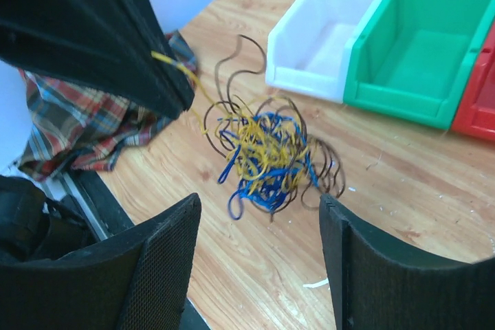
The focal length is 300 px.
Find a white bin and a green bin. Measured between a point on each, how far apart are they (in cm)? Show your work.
White bin: pixel (318, 29), depth: about 47.2 cm
Green bin: pixel (417, 46), depth: about 40.4 cm
Gap across the image: about 13.7 cm
Depth gap = 47.2 - 40.4 = 6.8 cm
Total distance = sqrt(gap across the image^2 + depth gap^2) = sqrt(13.7^2 + 6.8^2) = 15.3 cm
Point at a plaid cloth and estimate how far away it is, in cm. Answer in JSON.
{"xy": [89, 122], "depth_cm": 46.0}
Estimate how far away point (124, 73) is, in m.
0.132
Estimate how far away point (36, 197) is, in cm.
34.3
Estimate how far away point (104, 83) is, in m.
0.140
